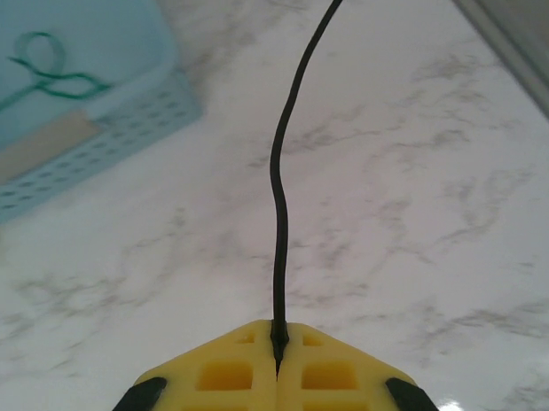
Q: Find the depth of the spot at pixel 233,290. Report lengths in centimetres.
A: Approx. 25.3 centimetres.
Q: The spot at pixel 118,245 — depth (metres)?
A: Approx. 0.272 metres.
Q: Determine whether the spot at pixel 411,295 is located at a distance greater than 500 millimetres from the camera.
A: No.
